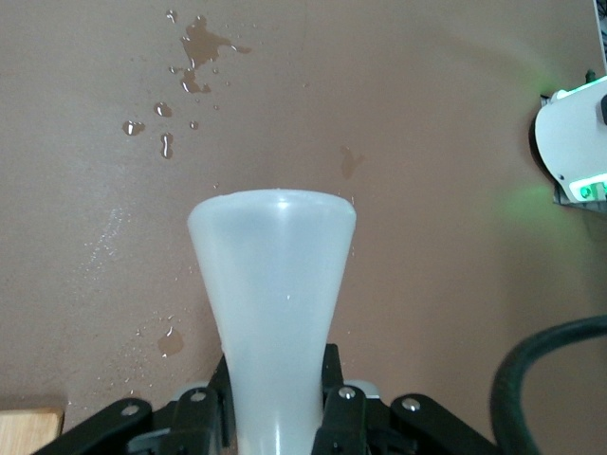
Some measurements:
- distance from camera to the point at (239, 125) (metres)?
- 0.374 metres
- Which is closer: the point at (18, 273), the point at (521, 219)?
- the point at (18, 273)
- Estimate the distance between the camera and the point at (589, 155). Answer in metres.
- 0.501 metres
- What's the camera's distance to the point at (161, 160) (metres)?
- 0.336 metres
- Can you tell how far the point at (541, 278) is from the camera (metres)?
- 0.512 metres
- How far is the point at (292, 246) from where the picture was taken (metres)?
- 0.134 metres
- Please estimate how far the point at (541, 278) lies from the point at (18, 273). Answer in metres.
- 0.600 metres
